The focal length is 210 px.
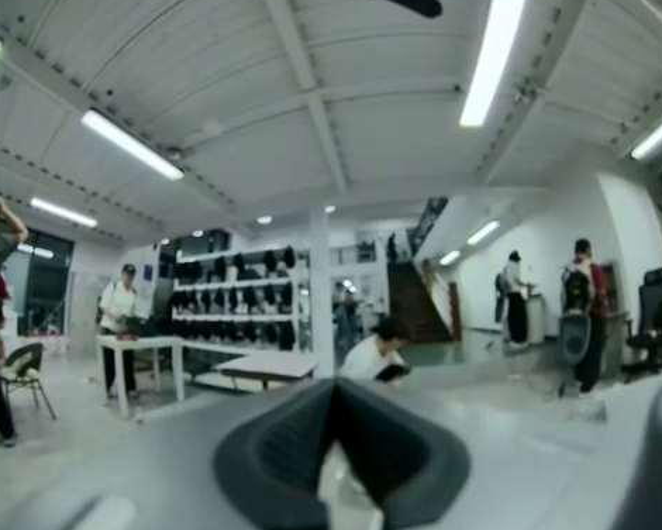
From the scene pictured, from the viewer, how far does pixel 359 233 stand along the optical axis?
654.3 cm

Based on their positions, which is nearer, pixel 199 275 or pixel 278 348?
pixel 278 348

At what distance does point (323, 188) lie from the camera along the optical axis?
3.00 meters

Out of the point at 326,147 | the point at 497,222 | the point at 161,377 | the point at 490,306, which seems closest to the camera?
the point at 326,147

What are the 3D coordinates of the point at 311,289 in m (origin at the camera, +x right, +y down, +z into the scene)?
(-0.245, 0.318, 2.708)

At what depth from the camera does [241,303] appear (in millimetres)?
2397

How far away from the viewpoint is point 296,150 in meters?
2.26

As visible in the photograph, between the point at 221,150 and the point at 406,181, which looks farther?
the point at 406,181

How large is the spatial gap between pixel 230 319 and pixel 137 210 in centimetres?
279.9

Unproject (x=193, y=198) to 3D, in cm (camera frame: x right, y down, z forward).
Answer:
(-215.6, -106.9, 294.2)

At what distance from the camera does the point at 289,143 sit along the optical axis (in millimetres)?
2153

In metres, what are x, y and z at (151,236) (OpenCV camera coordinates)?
(-3.746, -0.633, 3.656)

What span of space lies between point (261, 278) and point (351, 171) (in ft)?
5.91

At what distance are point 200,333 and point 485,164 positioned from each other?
436.3cm

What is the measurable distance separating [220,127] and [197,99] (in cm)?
39.8

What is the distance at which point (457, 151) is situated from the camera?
88.57 inches

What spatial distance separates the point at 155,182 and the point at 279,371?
3.05 metres

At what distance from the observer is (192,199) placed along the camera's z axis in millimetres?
2980

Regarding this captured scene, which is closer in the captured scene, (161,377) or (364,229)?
(161,377)

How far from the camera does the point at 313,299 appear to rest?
267.1 cm

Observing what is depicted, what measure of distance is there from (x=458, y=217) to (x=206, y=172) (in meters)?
4.53

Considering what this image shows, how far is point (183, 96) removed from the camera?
4.494ft

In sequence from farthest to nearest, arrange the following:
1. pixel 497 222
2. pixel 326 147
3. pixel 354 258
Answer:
pixel 354 258
pixel 497 222
pixel 326 147
